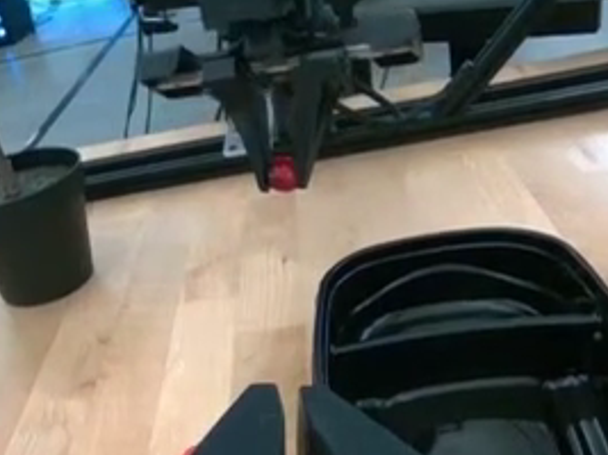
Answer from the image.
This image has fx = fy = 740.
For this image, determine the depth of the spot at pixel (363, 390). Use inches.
16 inches
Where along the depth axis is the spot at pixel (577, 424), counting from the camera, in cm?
37 centimeters
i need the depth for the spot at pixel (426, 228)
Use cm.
59 centimeters
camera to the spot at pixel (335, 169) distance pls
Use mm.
725 millimeters
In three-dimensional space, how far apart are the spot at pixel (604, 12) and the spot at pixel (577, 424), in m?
0.71 meters
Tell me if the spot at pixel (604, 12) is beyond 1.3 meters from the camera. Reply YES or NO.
NO
